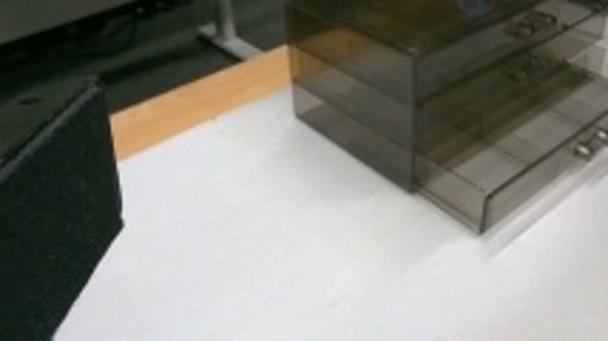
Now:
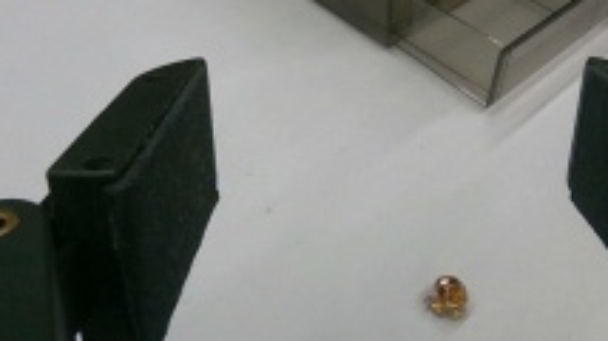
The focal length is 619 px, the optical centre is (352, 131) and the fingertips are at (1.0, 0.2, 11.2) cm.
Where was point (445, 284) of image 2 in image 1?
out of view
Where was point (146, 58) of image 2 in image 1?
[242, 204]
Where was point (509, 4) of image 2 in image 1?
[498, 160]
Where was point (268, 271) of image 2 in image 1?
out of view
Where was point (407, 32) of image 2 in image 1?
[425, 182]
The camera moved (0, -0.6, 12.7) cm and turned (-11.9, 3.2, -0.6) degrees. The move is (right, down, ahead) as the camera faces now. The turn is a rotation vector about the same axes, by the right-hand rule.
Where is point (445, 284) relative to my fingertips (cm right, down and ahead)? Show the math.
Same point in image 1: out of view, so can't triangulate
Depth ≈ 19.8 cm
Right of the camera = (x − centre x) × depth / focal length = (445 − 352) × 19.8 / 619 = 3.0 cm
Down from the camera = (y − centre y) × depth / focal length = (284 − 131) × 19.8 / 619 = 4.9 cm
From the fingertips = (right, down, depth) − fingertips = (3.0, 4.9, 19.8) − (1.0, 0.2, 11.2) = (2.0, 4.7, 8.6) cm
Is that point where the fingertips would close? no
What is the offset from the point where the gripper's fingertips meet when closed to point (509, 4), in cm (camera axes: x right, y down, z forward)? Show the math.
Same point in image 1: (498, 160)
Lens distortion: small
Corrected for the turn = (498, 160) rotated by (11.9, -3.2, 0.6) degrees = (464, 32)
Shift in x = 464 − 509 = -45 px
Pixels from centre = 464 − 352 = 112 px
Depth = (focal length × move right − pixels from centre × move ahead) / shift = (619 × 0 − 112 × 12.7) / (-45) = (0 − 1422.4) / (-45) = -1422.4 / (-45) = 31.6 cm
Right of the camera = (x − centre x) × depth / focal length = (509 − 352) × 31.6 / 619 = 8.0 cm
Down from the camera = (y − centre y) × depth / focal length = (4 − 131) × 31.6 / 619 = -6.5 cm
From the fingertips = (right, down, depth) − fingertips = (8.0, -6.5, 31.6) − (1.0, 0.2, 11.2) = (7.0, -6.7, 20.4) cm
Is that point where the fingertips would close? no
